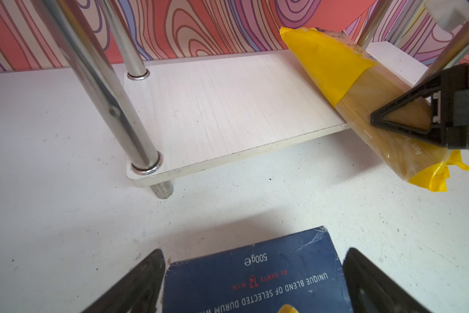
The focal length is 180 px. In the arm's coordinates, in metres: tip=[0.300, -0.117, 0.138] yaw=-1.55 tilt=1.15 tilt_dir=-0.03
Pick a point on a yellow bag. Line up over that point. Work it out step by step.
Yellow bag: pixel (356, 83)
Going straight down, the gripper lands at: (242, 276)
Error right in the image ≈ 0.145 m
Error up in the image ≈ 0.204 m
Image right, in the arm's axes = (cos(yaw), sin(yaw)) = (cos(-1.55), sin(-1.55)) = (0.021, -1.000)
Image up, in the arm's axes = (-sin(yaw), cos(yaw)) = (1.000, 0.021)
Move = error right × image right + error up × image up = 0.145 × (0.021, -1.000) + 0.204 × (1.000, 0.021) = (0.207, -0.141) m
Target = tip + move = (0.300, -0.117) + (0.207, -0.141) = (0.507, -0.258) m
Distance to move = √(0.207² + (-0.141)²) = 0.250 m
Lined up before moving (within 0.02 m)? 0.250 ≥ 0.02, so no
